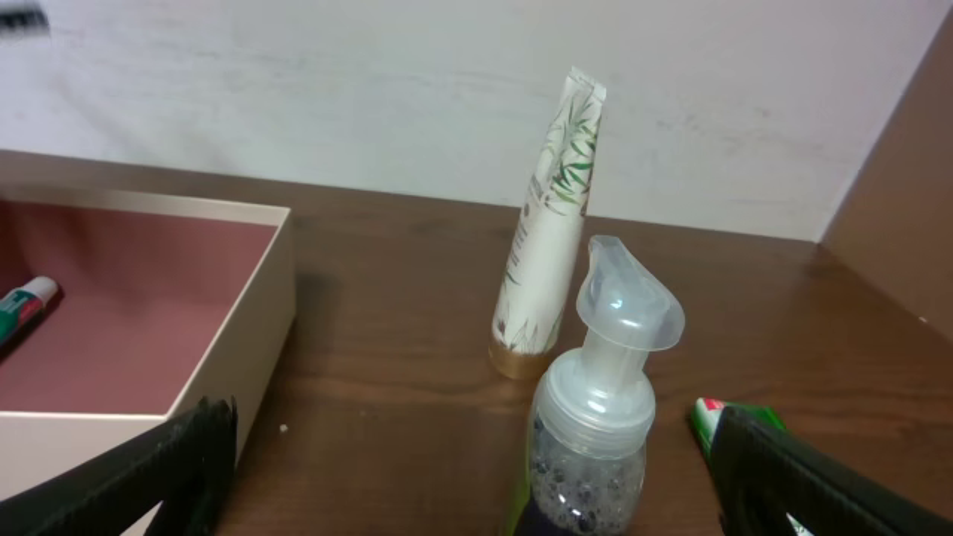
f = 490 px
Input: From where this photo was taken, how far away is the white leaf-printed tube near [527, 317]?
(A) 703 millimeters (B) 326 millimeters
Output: (B)
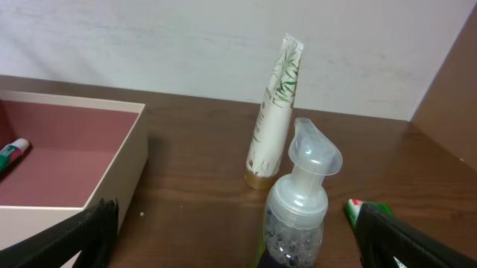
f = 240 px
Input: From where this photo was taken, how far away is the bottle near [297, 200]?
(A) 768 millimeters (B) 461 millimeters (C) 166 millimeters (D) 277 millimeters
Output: (C)
